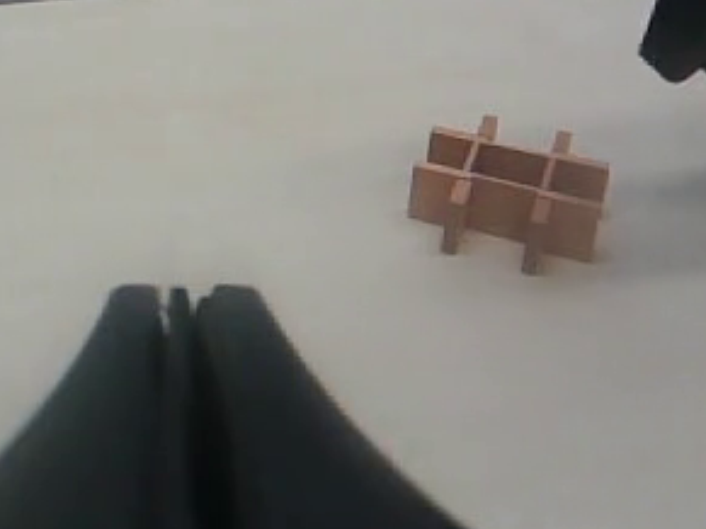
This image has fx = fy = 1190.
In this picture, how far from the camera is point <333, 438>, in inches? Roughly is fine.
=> Approx. 4 in.
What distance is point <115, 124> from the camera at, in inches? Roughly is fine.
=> Approx. 22 in.
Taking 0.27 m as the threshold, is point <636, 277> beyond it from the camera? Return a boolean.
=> True
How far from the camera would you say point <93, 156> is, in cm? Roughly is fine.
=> Approx. 53 cm.
